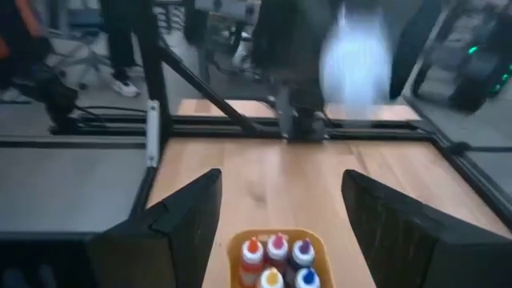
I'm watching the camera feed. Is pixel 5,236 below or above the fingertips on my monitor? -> Below.
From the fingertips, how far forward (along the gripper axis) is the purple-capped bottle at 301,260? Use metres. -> About 0.173 m.
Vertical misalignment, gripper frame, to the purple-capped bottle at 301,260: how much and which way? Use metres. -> 0.211 m down.
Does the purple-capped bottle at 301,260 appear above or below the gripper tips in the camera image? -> Below.
